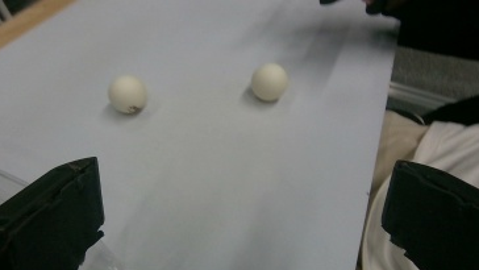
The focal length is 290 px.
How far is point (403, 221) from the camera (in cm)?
8.2
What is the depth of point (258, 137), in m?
0.298
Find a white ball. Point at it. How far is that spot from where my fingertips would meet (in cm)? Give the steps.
Where the fingertips would meet: pixel (240, 177), depth ≈ 11.4 cm
White ball: pixel (269, 82), depth ≈ 30.2 cm
Forward = object depth − fingertip depth = 30.2 − 11.4 = 18.8 cm
Right of the fingertips ≈ 4.7 cm
Down from the fingertips ≈ -8.8 cm
Total distance = √(forward² + right² + down²) = √(18.8² + 4.7² + (-8.8)²) = 21.3 cm
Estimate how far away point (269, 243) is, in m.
0.232
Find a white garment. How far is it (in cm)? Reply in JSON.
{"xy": [457, 146], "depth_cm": 33.3}
